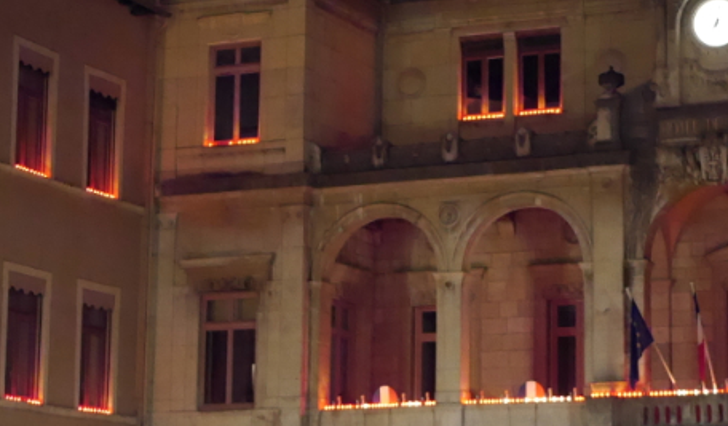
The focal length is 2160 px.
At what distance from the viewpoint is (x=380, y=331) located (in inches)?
1821

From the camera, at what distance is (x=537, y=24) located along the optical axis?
45549 mm

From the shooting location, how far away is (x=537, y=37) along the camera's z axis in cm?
4574

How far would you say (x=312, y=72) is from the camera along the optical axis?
146 ft

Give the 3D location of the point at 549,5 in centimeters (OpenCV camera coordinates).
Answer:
(392, -438, 4540)

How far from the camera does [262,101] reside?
44999mm

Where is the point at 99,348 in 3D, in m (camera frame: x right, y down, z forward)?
(-5.32, 2.73, 44.11)

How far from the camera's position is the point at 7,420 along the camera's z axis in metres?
40.8

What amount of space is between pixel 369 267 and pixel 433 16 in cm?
557

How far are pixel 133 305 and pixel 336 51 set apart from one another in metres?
6.76

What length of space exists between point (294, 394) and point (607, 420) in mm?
6531

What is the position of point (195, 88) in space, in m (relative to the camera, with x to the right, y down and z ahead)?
(-3.55, -2.63, 45.82)

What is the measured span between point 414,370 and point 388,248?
271cm

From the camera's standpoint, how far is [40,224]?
4217 cm

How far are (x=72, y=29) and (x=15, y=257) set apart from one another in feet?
16.9

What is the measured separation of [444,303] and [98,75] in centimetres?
848

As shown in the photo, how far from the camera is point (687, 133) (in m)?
41.4

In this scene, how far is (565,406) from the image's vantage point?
137 feet
